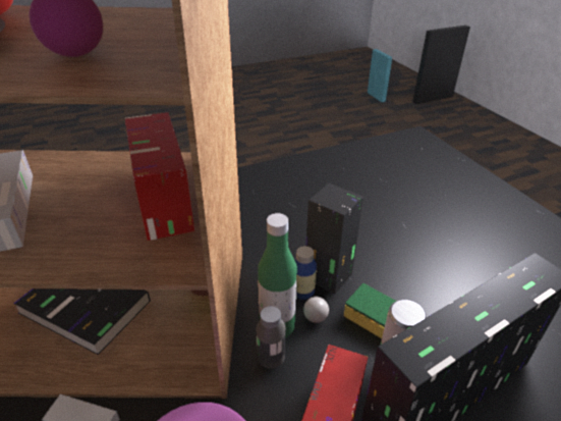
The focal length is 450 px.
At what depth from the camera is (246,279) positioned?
0.87 m

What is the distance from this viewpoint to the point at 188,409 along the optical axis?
0.64 meters

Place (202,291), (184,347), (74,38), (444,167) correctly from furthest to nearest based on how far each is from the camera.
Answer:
(444,167) → (202,291) → (184,347) → (74,38)

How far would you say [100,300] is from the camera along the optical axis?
2.566 feet

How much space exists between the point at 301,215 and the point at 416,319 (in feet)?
1.47

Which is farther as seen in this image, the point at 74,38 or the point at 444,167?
the point at 444,167

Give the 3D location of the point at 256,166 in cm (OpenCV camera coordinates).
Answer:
(-6.4, -11.5, 119.1)

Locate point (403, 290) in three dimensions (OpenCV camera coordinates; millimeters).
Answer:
(231, 149, 849)

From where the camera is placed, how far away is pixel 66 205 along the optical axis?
0.65 metres

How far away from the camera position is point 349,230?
2.541 ft

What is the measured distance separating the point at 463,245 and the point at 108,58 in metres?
0.78

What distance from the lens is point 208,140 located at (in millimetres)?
480

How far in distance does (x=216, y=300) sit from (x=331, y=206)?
0.898ft

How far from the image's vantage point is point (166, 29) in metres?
0.55

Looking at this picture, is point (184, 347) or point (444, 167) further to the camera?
point (444, 167)

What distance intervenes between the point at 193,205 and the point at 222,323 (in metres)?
0.17

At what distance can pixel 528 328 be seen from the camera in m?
0.61
